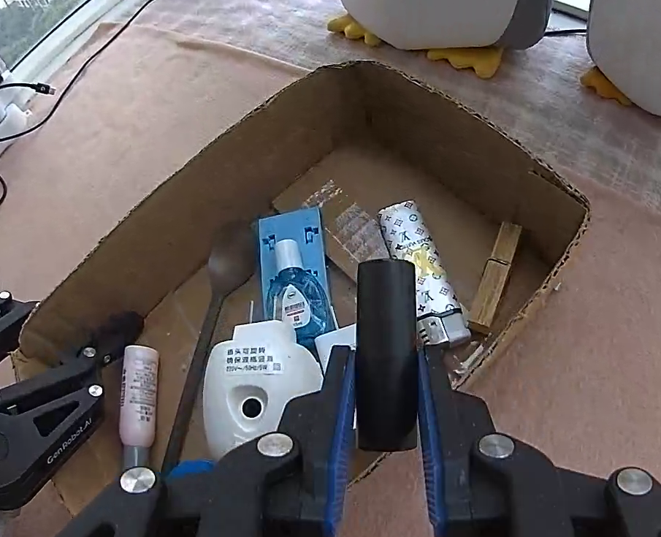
What is the true 3D distance from the spot at column 610, row 104 to the spot at column 430, row 12? Roughly is fine. -> 0.15 meters
Depth reading at the spot at column 191, row 26? Roughly is fine. -> 0.42 meters
Can you measure the spot at column 378, row 405 to the spot at column 191, row 26? Roughly is fine. -> 0.46 meters
What is the distance between the camera and the spot at column 610, row 104? Roughly is fine. -> 0.26 meters
which one closer to camera, the spot at column 55, row 216 or the spot at column 430, row 12? -> the spot at column 430, row 12
